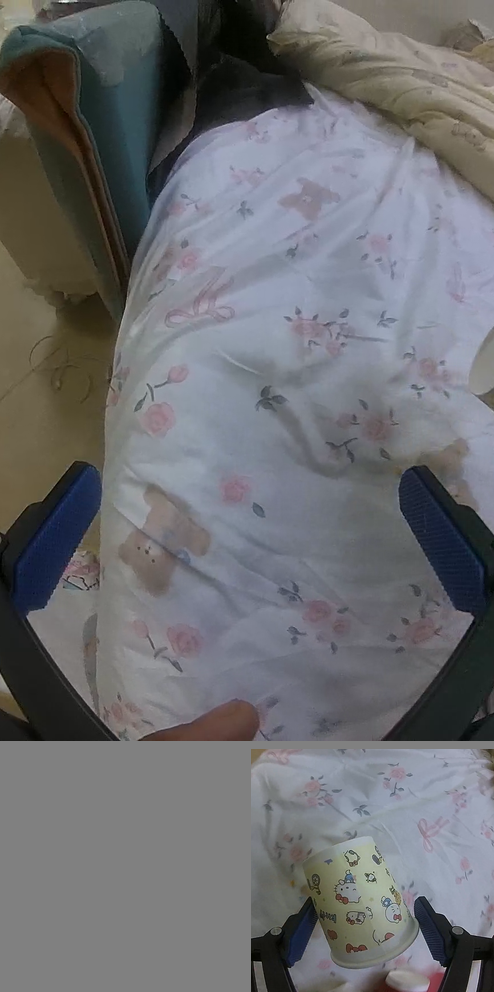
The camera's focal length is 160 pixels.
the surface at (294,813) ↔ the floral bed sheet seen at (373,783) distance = 10.8 centimetres
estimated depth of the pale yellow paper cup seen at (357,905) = 8.2 centimetres
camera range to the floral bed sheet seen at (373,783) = 18.8 centimetres
